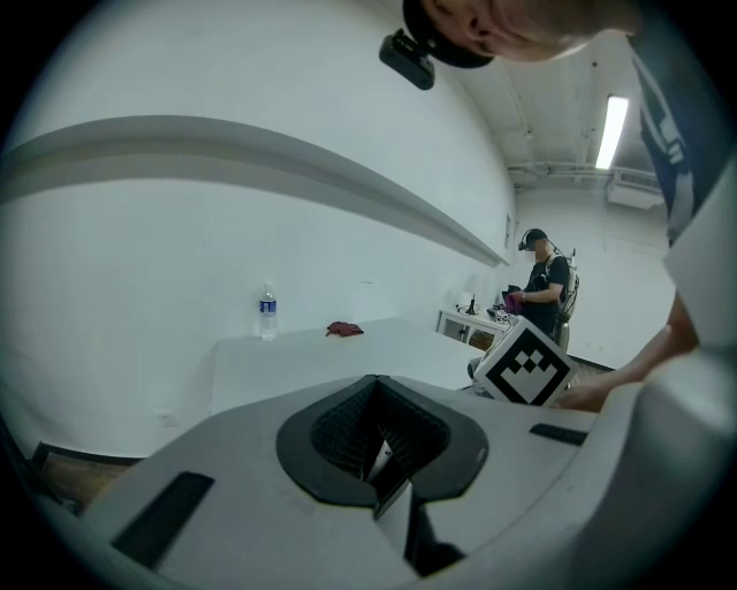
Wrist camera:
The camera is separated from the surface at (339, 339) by 71.8 cm.
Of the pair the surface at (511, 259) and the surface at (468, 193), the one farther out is the surface at (511, 259).
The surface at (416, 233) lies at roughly 107.8 cm from the camera.
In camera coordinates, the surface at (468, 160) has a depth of 113.8 cm.
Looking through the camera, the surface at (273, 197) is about 54.1 cm away.
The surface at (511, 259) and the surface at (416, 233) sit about 320.9 cm from each other.
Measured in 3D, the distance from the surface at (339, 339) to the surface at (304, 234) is 45.6 cm.
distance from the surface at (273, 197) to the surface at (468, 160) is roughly 152.7 cm
